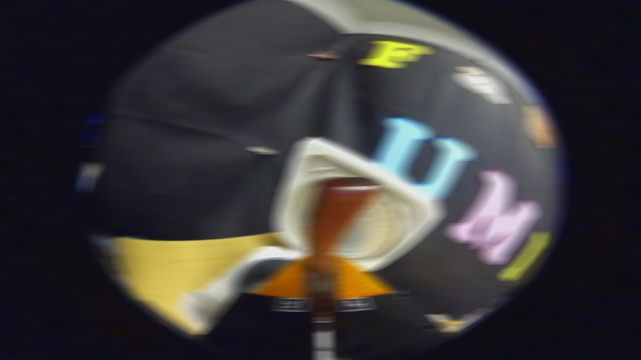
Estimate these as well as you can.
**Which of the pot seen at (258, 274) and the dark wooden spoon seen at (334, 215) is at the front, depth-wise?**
dark wooden spoon

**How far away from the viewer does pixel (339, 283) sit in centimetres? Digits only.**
8.1

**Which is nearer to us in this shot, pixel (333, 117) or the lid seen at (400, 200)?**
lid seen at (400, 200)

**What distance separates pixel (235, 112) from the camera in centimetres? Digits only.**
67.4

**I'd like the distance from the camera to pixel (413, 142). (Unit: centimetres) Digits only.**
49.5

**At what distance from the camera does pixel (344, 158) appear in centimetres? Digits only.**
19.9

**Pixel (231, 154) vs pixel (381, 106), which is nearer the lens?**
pixel (381, 106)

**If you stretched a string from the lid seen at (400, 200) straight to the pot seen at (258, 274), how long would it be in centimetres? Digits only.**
27.8

